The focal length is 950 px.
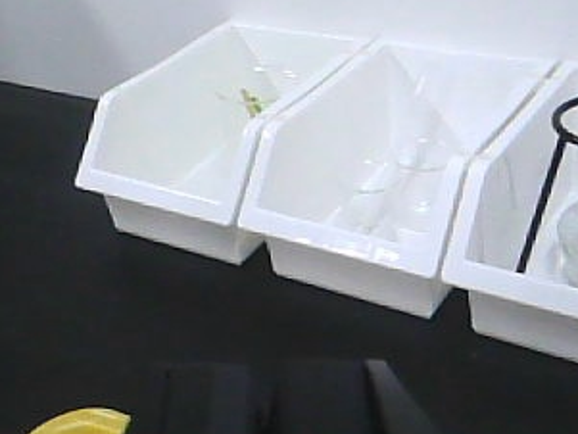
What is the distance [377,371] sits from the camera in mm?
117

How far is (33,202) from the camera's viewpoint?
857mm

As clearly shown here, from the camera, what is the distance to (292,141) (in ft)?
2.323

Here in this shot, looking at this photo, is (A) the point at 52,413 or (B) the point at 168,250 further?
(B) the point at 168,250

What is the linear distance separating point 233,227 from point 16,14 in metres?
0.502

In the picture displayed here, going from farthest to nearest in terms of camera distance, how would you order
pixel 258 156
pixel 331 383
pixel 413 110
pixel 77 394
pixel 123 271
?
pixel 413 110, pixel 123 271, pixel 258 156, pixel 77 394, pixel 331 383

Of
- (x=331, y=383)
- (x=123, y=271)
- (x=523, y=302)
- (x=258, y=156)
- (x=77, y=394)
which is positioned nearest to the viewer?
(x=331, y=383)

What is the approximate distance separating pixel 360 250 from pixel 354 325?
6.1 cm

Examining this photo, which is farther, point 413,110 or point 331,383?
point 413,110

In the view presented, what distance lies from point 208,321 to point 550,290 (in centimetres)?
24.1

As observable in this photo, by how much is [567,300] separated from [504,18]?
0.278m

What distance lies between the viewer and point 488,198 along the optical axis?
619 millimetres

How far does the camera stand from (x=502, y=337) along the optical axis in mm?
635

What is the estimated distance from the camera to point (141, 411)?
10.6 cm

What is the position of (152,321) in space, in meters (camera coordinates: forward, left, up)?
(0.688, 0.099, -0.076)

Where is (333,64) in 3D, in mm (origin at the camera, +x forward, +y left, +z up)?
(786, -37, 127)

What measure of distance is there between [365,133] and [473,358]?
243 mm

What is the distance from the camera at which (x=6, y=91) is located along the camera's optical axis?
109.5 centimetres

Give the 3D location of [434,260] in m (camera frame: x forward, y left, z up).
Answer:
(0.610, -0.093, -0.028)

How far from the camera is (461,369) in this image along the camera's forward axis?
0.615 meters

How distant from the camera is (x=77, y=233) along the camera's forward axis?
80.5cm

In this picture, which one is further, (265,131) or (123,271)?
(123,271)
